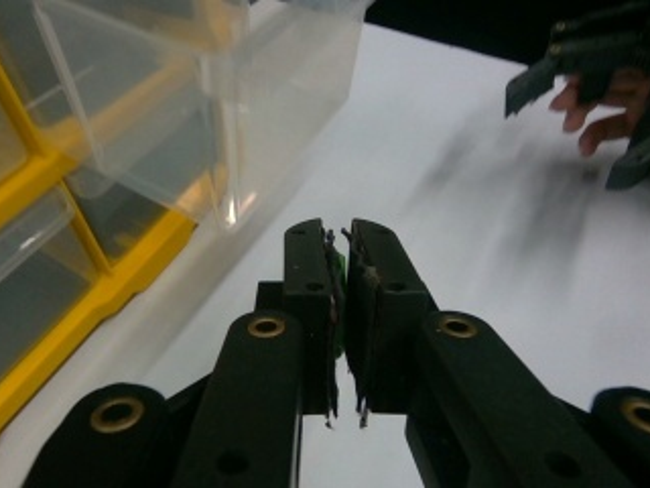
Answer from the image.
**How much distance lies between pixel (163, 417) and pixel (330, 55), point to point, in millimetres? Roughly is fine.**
166 millimetres.

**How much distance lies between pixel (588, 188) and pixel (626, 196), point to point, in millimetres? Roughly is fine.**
30 millimetres.

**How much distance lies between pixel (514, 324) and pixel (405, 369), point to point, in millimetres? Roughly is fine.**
241 millimetres.

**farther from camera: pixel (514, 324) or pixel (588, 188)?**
Pixel (588, 188).

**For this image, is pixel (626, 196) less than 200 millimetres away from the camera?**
No.

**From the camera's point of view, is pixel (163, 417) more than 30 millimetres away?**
Yes.

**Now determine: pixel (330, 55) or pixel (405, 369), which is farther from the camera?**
Pixel (330, 55).

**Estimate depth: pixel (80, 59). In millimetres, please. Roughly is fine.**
135 millimetres.

